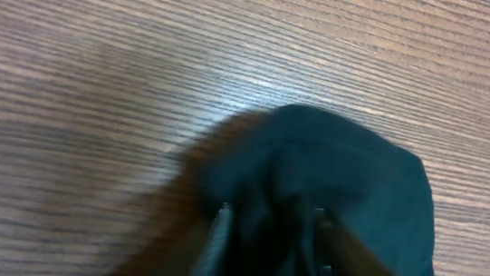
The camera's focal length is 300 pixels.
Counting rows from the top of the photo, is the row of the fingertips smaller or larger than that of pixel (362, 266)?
Smaller

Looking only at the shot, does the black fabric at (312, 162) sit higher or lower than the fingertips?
Higher

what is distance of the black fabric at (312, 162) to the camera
144 millimeters

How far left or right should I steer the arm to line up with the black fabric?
Right by 19 millimeters

